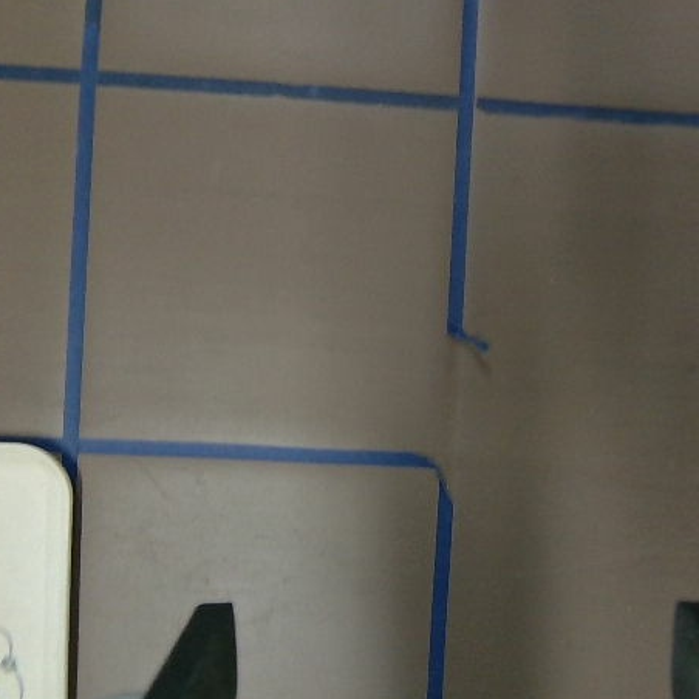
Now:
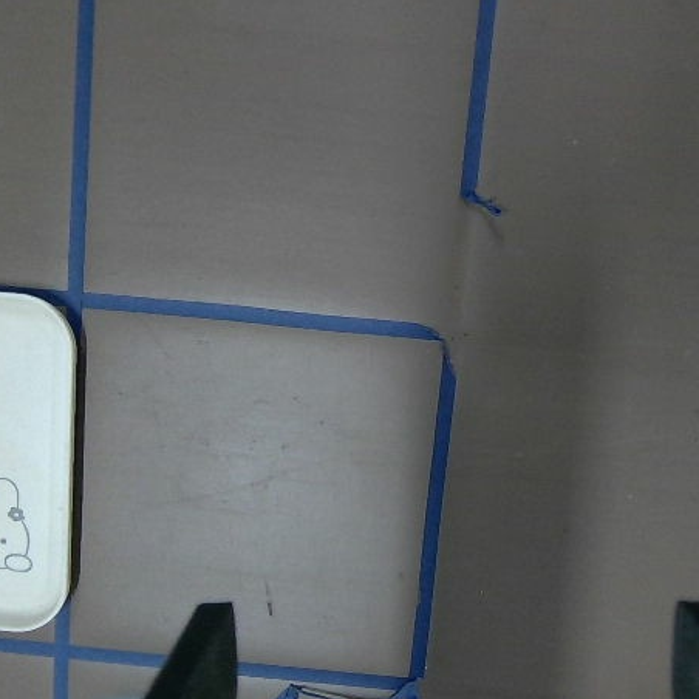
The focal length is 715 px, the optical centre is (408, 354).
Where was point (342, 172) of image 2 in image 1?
[334, 311]
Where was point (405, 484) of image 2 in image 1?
[407, 612]
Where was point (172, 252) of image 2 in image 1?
[169, 394]
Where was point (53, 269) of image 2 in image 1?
[48, 418]
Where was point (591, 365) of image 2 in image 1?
[581, 484]
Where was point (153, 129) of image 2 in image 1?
[149, 277]
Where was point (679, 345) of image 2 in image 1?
[663, 460]
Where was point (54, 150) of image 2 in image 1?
[50, 300]
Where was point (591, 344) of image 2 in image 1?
[580, 463]
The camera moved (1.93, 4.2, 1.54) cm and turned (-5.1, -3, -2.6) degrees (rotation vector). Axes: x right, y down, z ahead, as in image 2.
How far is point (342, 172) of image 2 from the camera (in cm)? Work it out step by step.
Same point in image 1: (334, 311)
Lens distortion: small
Corrected for the turn = (334, 311) rotated by (5.1, 3, 2.6) degrees = (375, 244)
Parallax in y = 244 - 172 = 72 px
Pixels from centre = 244 - 354 = -110 px
Depth = (focal length × move down - pixels from centre × move ahead) / parallax = (715 × 4.2 - (-110) × 1.54) / 72 = (3003 - (-169.4)) / 72 = 3172.4 / 72 = 44.1 cm
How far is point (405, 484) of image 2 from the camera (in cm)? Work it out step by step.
Same point in image 1: (407, 612)
Lens distortion: small
Corrected for the turn = (407, 612) rotated by (5.1, 3, 2.6) degrees = (434, 543)
Parallax in y = 543 - 484 = 59 px
Pixels from centre = 543 - 354 = 189 px
Depth = (focal length × move down - pixels from centre × move ahead) / parallax = (715 × 4.2 - 189 × 1.54) / 59 = (3003 - 291.06) / 59 = 2711.94 / 59 = 46.0 cm
